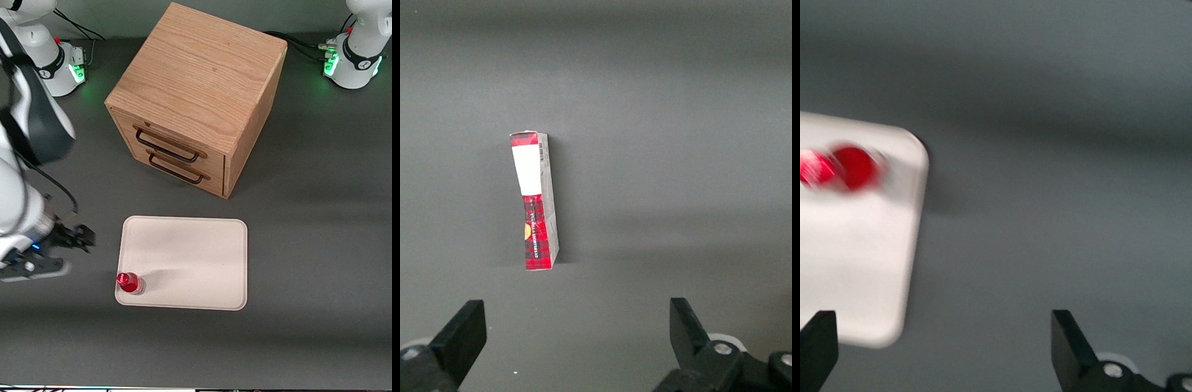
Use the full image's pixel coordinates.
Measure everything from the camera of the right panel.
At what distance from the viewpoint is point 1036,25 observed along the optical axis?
1.486 feet

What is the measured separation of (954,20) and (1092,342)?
1.464 feet

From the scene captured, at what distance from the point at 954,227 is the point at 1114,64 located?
11.34 inches

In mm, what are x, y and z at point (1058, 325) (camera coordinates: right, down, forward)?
(21, 43, 124)

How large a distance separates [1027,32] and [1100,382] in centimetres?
43.8

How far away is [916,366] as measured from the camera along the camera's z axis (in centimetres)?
46.1

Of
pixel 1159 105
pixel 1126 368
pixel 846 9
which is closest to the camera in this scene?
pixel 1126 368

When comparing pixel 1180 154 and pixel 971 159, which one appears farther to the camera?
pixel 1180 154

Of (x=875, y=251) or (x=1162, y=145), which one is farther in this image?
(x=1162, y=145)

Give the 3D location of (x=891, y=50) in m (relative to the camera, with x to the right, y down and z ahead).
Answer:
(-0.127, -0.178, 0.432)

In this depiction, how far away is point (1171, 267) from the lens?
0.496 m

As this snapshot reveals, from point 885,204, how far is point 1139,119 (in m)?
0.339

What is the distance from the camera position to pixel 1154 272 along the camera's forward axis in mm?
493

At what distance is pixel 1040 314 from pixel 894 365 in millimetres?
200

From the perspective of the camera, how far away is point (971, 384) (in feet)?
1.546

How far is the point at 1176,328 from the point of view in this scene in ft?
1.646

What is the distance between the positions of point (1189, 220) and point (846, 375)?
0.487m

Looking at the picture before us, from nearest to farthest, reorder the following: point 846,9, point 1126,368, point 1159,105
point 1126,368 → point 846,9 → point 1159,105

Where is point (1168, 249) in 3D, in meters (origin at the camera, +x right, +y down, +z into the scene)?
(0.224, 0.069, 0.493)

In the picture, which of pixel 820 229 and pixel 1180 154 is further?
pixel 1180 154

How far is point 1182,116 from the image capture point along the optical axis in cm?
48.5

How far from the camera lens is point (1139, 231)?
487 mm

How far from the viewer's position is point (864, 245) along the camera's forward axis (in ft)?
1.446
